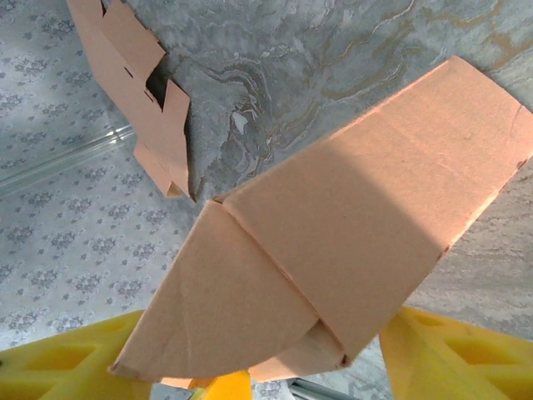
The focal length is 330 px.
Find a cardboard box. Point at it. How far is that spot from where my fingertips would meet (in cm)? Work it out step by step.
Where the fingertips would meet: pixel (271, 323), depth ≈ 9.3 cm
Cardboard box: pixel (295, 266), depth ≈ 7.0 cm
Forward = object depth - fingertip depth = 7.0 - 9.3 = -2.3 cm
Right of the fingertips ≈ 0.5 cm
Down from the fingertips ≈ -2.1 cm
Straight-line distance = √(forward² + right² + down²) = √((-2.3)² + 0.5² + (-2.1)²) = 3.2 cm
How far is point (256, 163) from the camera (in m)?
0.282
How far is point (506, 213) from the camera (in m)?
0.128
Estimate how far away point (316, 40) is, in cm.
16.1
